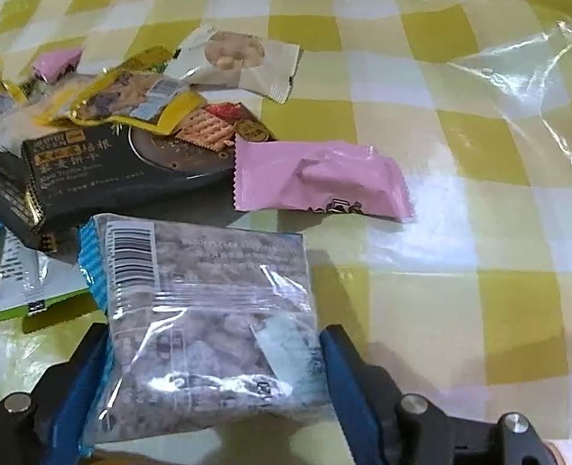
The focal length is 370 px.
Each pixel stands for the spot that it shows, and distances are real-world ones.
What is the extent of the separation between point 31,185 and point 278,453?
0.150 m

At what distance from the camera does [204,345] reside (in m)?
0.098

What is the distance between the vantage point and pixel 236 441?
0.410 ft

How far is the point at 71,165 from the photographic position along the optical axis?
140mm

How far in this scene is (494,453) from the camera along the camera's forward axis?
64 millimetres

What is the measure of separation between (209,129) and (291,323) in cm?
10.2

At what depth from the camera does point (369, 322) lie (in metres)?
0.148

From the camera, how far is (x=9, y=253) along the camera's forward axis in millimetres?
141

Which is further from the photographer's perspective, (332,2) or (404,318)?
(332,2)

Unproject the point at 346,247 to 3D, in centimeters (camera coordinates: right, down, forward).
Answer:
(2.7, 0.7, 16.4)

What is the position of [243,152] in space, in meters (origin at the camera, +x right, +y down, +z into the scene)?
(-0.018, -0.035, 0.157)

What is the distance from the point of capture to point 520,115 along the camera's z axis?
0.660 ft

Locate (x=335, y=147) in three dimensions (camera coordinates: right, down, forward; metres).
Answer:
(0.024, -0.039, 0.169)

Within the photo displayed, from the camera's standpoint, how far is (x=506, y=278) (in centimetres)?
15.6

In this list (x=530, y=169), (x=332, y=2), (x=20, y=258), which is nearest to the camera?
(x=20, y=258)

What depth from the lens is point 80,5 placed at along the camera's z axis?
28.9cm

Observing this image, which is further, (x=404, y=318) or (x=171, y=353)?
(x=404, y=318)

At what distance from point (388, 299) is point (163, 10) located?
0.937 feet

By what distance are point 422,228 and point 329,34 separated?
15.9cm

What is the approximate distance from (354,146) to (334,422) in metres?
0.121

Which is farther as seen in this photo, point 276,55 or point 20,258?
point 276,55

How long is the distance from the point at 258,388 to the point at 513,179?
0.177 meters

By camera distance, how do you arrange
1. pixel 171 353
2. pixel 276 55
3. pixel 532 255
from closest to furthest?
pixel 171 353 < pixel 532 255 < pixel 276 55
